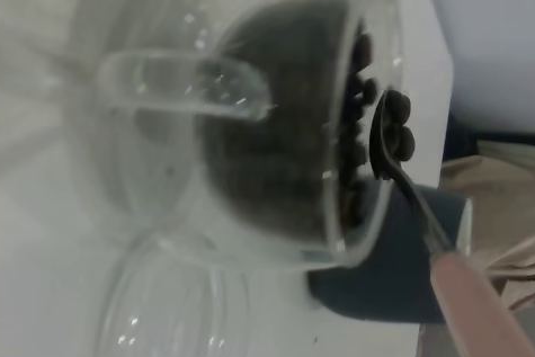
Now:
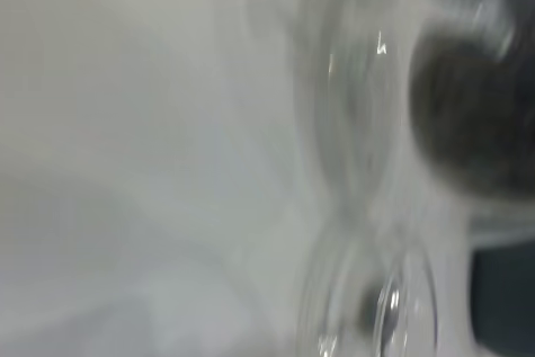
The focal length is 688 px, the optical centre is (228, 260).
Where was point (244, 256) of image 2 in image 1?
[12, 302]
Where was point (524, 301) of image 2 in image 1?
[349, 270]
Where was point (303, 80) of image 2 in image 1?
[86, 103]
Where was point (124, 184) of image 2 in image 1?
out of view
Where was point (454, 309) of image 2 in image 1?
[285, 277]
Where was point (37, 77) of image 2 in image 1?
out of view
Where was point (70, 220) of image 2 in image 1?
out of view
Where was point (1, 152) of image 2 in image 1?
out of view
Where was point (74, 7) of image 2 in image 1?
out of view
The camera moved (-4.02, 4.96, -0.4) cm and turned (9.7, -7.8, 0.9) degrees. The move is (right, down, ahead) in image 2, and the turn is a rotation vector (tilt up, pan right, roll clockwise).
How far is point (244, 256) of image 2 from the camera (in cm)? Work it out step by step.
Match in image 1: (12, 302)
Lens distortion: small
Without the rotation = (12, 302) rotated by (-9.7, 7.8, -0.9) degrees = (109, 421)
Shift in y = 421 - 256 = 165 px
Pixels from centre = 421 - 260 = 161 px
Depth = (focal length × move down - pixels from centre × move ahead) / shift = (688 × 4.96 - 161 × (-0.4)) / 165 = (3412.48 - (-64.4)) / 165 = 3476.88 / 165 = 21.1 cm
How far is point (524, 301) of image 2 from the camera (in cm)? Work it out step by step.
Match in image 1: (349, 270)
Lens distortion: small
Without the rotation = (349, 270) rotated by (-9.7, 7.8, -0.9) degrees = (453, 388)
Shift in y = 388 - 301 = 87 px
Pixels from centre = 388 - 260 = 128 px
Depth = (focal length × move down - pixels from centre × move ahead) / shift = (688 × 4.96 - 128 × (-0.4)) / 87 = (3412.48 - (-51.2)) / 87 = 3463.68 / 87 = 39.8 cm
